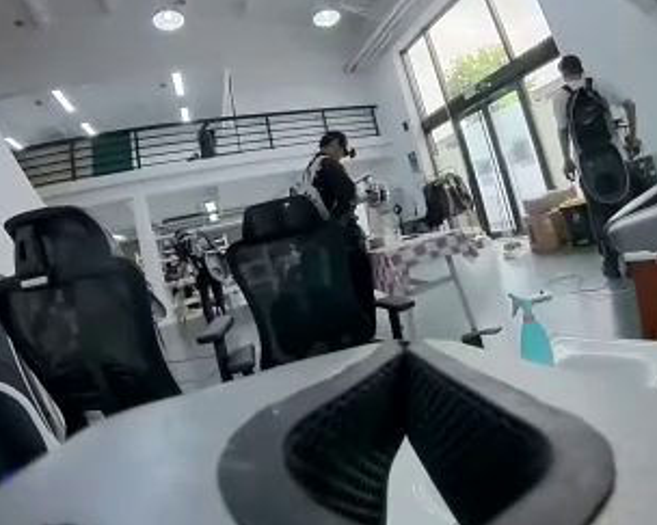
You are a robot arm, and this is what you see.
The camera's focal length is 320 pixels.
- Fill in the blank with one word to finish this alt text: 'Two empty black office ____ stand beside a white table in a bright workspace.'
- chairs
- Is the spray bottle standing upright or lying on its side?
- upright
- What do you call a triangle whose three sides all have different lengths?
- a scalene triangle
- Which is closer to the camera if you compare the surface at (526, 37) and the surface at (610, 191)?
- The surface at (610, 191).
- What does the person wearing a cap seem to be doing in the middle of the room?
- handling some equipment
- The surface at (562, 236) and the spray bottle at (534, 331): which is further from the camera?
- The surface at (562, 236).
